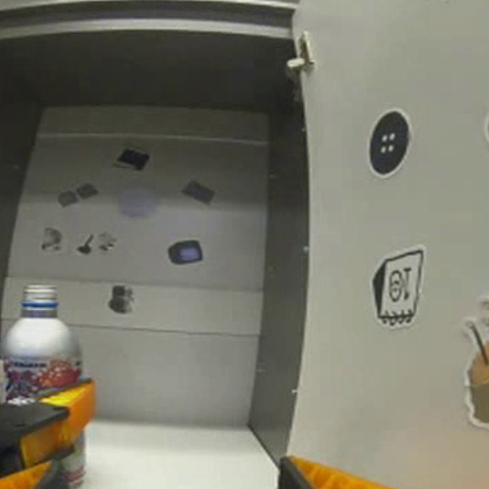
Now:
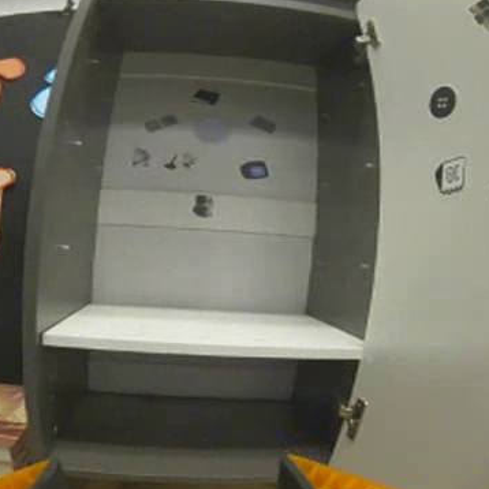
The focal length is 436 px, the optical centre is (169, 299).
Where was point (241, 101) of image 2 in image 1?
[173, 164]
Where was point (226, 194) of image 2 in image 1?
[149, 284]
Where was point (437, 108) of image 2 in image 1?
[381, 155]
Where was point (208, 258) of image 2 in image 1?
[127, 364]
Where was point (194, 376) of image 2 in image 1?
out of view
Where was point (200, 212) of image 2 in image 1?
[117, 307]
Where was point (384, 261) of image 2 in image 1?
[304, 403]
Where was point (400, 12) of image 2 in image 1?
[335, 18]
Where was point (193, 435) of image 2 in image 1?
out of view
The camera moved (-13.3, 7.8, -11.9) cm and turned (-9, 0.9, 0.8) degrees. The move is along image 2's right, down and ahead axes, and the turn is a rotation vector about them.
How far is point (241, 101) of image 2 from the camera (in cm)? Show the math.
Match in image 1: (173, 164)
Lens distortion: too large to triangulate
Depth ≈ 68.6 cm
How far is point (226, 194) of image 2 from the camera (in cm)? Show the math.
Match in image 1: (149, 284)
Lens distortion: too large to triangulate
Depth ≈ 70.2 cm
